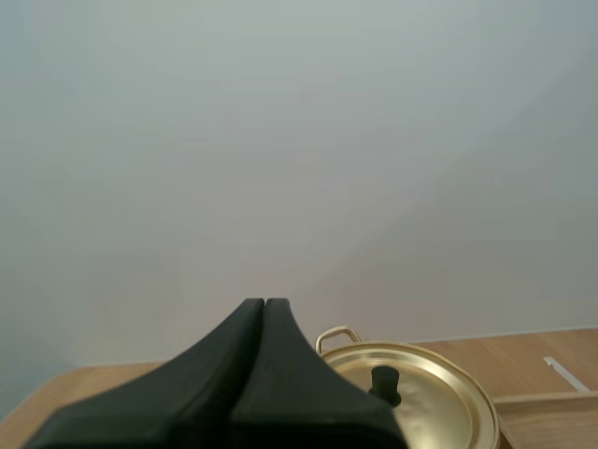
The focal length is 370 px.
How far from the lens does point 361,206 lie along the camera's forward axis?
1.545ft

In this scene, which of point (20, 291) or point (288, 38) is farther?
point (20, 291)

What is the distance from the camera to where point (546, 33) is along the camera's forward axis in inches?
16.74

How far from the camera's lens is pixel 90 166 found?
0.452 metres

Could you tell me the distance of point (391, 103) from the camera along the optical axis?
0.440 metres

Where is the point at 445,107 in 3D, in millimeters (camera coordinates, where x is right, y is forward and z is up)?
(171, 442, 142)

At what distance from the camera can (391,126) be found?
44.7 centimetres

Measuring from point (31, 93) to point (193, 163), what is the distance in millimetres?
206

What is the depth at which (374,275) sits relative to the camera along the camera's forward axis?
1.623 ft

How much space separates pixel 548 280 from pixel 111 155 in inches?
23.79

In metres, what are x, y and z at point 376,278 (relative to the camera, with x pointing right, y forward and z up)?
(0.096, 0.496, -0.075)

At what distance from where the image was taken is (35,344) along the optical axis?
1.679ft

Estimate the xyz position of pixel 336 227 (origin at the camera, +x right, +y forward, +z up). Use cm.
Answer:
(4.1, 47.7, -0.6)

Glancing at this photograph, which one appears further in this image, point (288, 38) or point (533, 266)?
point (533, 266)

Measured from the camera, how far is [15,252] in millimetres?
478

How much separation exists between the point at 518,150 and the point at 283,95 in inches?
11.90

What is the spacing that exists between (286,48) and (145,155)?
8.49 inches

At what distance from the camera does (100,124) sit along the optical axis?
1.441ft

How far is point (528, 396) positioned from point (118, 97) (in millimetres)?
562

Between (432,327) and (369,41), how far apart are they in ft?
1.271

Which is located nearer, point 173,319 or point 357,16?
point 357,16
